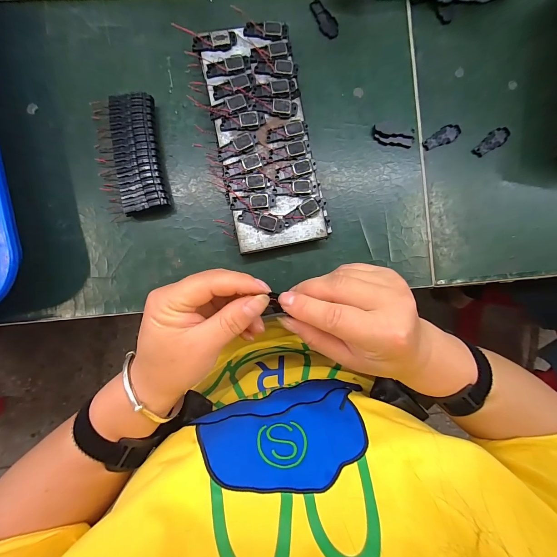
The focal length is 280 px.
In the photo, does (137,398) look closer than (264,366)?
Yes

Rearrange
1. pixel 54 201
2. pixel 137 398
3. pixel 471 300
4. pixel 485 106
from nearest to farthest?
pixel 137 398 → pixel 54 201 → pixel 485 106 → pixel 471 300

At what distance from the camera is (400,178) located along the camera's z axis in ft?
0.892

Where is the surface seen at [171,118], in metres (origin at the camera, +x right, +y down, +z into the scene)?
(-0.100, -0.150, 0.260)

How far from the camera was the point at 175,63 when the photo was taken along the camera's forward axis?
10.27 inches

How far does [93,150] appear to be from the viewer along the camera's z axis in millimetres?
252

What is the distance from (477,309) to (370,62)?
0.940 m

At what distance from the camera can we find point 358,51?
0.894 ft

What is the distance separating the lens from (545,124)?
285mm

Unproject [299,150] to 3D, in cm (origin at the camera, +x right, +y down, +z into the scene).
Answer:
(1.9, -11.4, 24.6)

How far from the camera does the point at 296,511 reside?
0.595 feet

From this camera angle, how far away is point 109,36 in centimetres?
26.0

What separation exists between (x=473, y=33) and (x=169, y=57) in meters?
0.306

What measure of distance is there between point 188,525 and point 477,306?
1.054 metres

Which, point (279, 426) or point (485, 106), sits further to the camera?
point (485, 106)

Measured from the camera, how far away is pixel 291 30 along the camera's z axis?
26.6 cm

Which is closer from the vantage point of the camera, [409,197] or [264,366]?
[409,197]

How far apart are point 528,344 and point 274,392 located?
49.74 inches

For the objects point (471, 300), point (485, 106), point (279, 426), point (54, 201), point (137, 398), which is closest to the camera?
point (137, 398)

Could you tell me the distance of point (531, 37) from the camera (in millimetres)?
290

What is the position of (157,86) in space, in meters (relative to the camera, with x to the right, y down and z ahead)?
(-0.114, -0.181, 0.260)

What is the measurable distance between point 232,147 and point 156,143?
6.9 centimetres

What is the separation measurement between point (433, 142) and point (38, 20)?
15.28 inches
